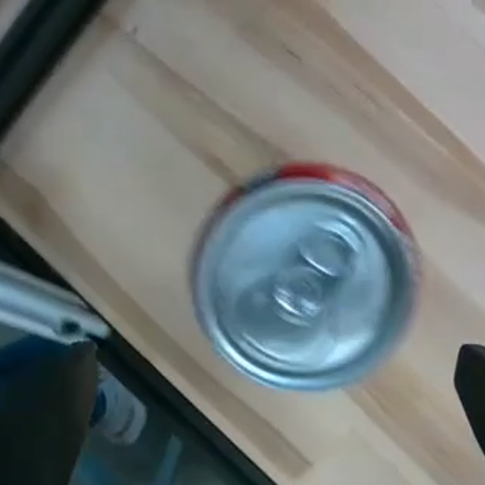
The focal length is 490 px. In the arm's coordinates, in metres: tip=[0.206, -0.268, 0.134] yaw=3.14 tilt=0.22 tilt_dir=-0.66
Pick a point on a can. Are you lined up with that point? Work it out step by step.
Can: at (305, 256)
Spot straight below the gripper: (286, 329)
Gap right in the image ≈ 0.004 m
Gap up in the image ≈ 0.019 m
Image right, in the arm's axes = (cos(yaw), sin(yaw)) = (cos(3.14), sin(3.14)) = (-1.000, 0.002)
Image up, in the arm's axes = (-sin(yaw), cos(yaw)) = (-0.002, -1.000)
Move = gap right · image right + gap up · image up = 0.004 · (-1.000, 0.002) + 0.019 · (-0.002, -1.000) = (-0.004, -0.019) m
Target = tip + move = (0.206, -0.268) + (-0.004, -0.019) = (0.202, -0.287) m
Length of the move = √((-0.004)² + (-0.019)²) = 0.019 m
Lined up (within 0.02 m)? 0.019 < 0.02, so yes
